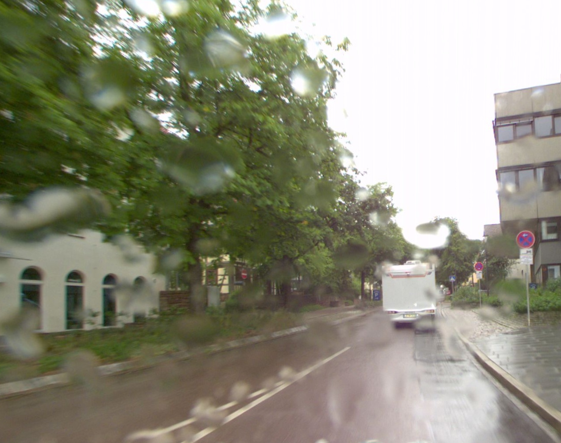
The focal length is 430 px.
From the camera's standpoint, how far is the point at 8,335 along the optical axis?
17345 millimetres

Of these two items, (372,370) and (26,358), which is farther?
(26,358)

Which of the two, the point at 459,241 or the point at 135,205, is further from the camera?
the point at 459,241

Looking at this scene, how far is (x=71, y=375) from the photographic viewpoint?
929 cm

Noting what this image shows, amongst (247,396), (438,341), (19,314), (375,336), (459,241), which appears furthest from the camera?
(459,241)

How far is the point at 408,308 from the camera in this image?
53.5 feet

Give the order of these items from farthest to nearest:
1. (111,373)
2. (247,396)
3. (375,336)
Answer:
(375,336), (111,373), (247,396)

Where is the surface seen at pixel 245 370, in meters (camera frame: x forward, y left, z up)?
(8.72, 0.65, -2.93)

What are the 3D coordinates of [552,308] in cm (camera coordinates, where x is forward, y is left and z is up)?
(1243, -903, -273)

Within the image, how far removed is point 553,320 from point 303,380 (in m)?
9.80

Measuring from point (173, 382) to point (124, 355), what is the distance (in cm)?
320

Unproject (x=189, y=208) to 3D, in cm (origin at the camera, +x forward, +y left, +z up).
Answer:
(1384, 244, 28)

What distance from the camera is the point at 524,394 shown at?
4.98 meters

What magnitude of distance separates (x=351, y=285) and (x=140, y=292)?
3483 centimetres

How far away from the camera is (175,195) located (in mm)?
12412

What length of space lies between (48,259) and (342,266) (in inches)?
955

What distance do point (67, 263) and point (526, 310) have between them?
18.0 metres

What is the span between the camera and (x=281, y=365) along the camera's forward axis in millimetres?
8759

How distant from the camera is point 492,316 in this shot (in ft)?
59.0

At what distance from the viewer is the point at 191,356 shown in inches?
456

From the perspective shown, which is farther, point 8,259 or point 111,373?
point 8,259

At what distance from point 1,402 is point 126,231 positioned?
13.2ft

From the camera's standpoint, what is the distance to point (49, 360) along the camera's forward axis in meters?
9.51
